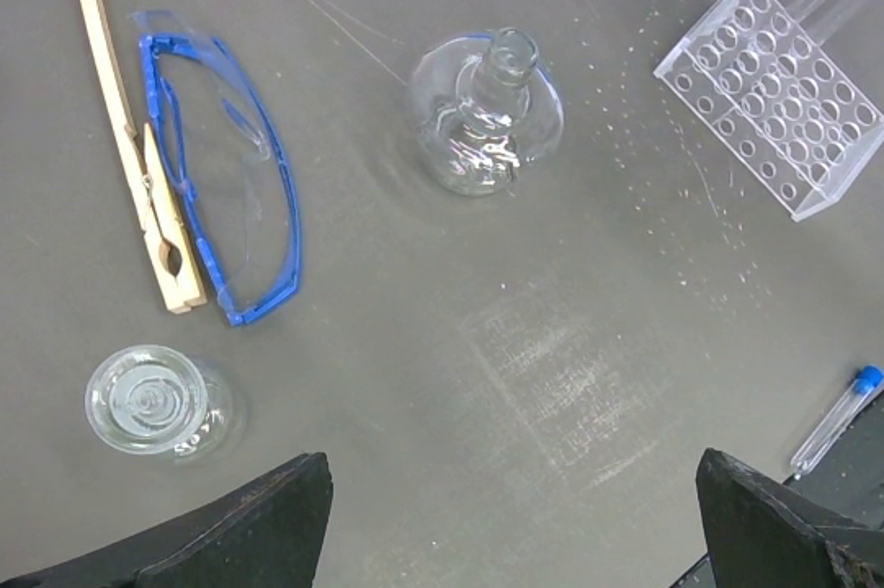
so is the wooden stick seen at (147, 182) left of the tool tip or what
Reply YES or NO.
YES.
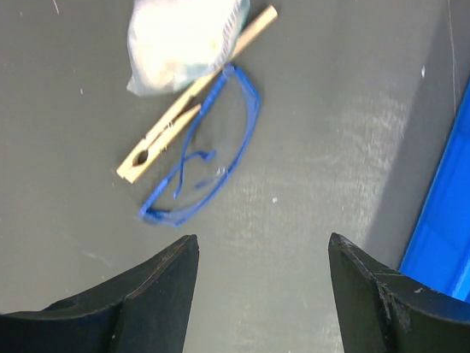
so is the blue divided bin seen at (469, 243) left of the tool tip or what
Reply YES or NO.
NO.
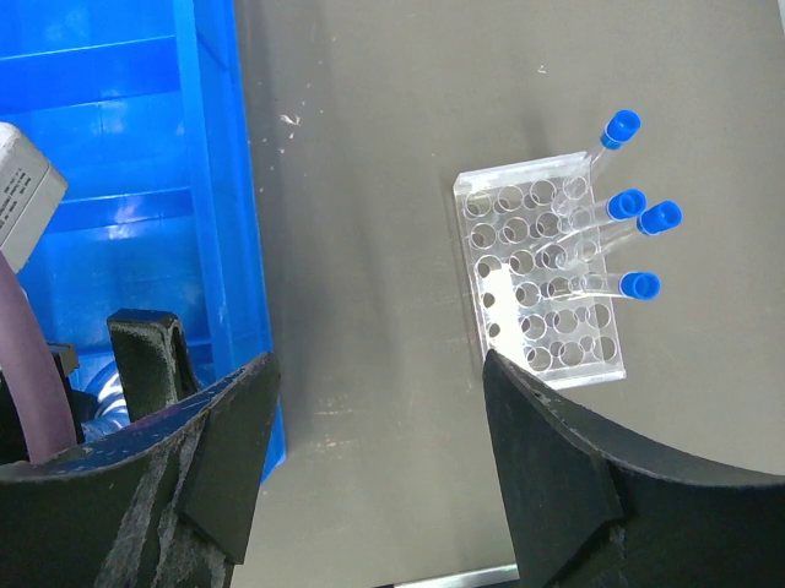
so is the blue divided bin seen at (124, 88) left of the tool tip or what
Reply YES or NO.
YES.
